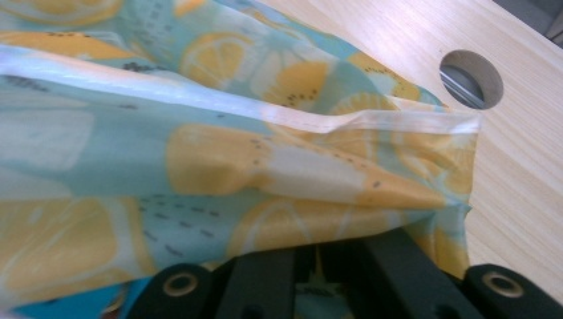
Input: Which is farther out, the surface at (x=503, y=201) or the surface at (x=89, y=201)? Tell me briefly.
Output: The surface at (x=503, y=201) is the farther one.
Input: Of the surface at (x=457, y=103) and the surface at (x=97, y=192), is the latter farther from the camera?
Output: Nope
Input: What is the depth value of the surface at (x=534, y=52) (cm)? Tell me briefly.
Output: It's roughly 22.5 centimeters from the lens.
